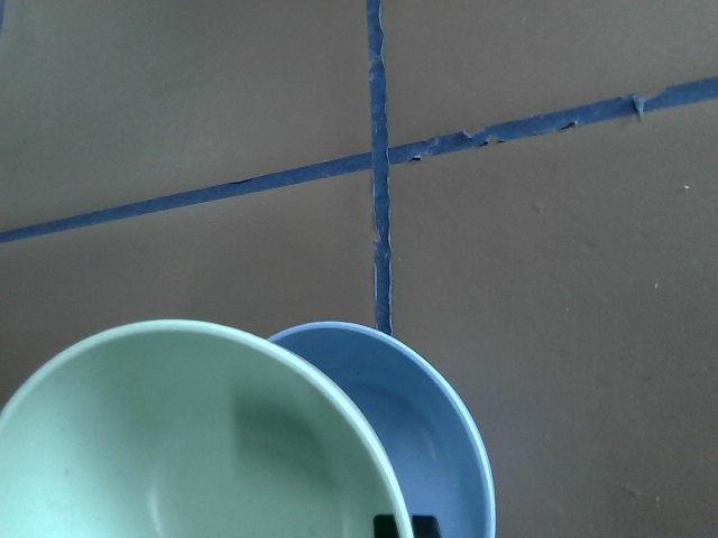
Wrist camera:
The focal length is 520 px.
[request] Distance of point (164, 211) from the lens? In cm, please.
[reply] Estimated at 36 cm.
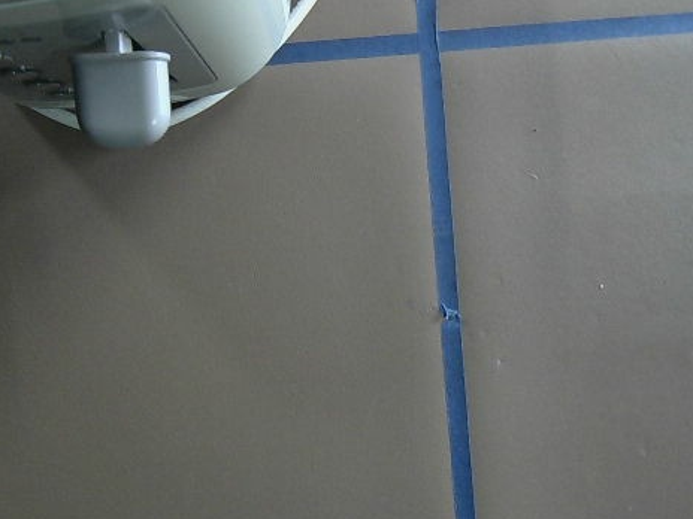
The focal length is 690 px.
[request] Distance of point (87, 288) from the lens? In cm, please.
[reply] Estimated at 34 cm.
